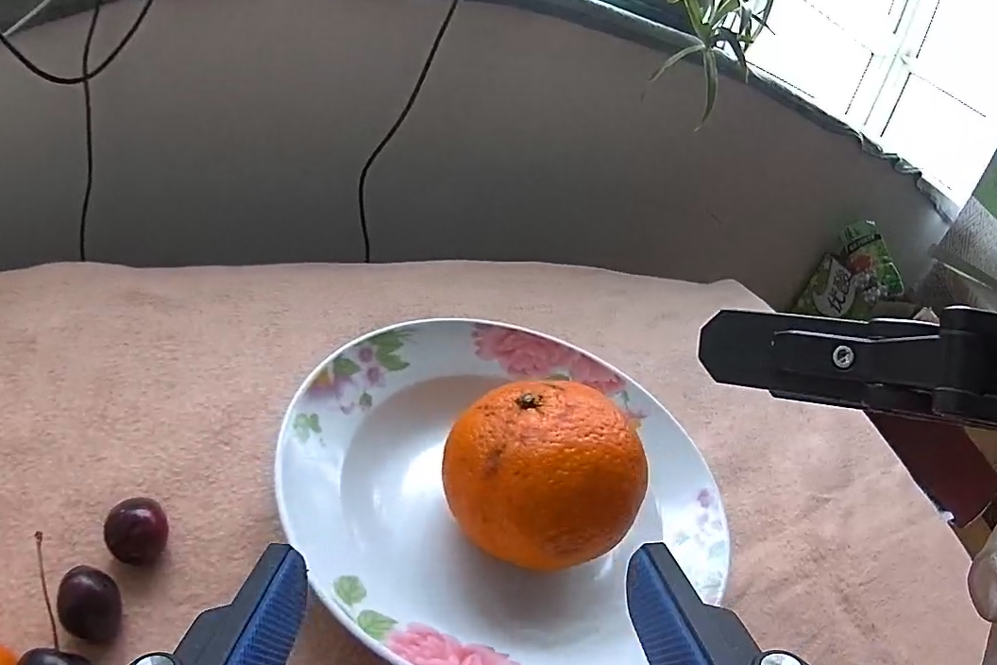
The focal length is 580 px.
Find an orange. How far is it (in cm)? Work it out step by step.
Location: (544, 466)
Opposite edges: (443, 479), (647, 472)
Apparent size = sqrt((647 - 443)^2 + (479 - 472)^2) = 204 px
Physical size ≈ 7.0 cm
Depth = focal length * physical size / apparent size = 580 * 7.0 / 204 = 19.9 cm
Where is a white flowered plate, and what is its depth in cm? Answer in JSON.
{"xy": [481, 628], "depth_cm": 18.5}
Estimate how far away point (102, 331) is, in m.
0.248
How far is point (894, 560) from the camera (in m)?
0.270
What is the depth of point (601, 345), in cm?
34.9
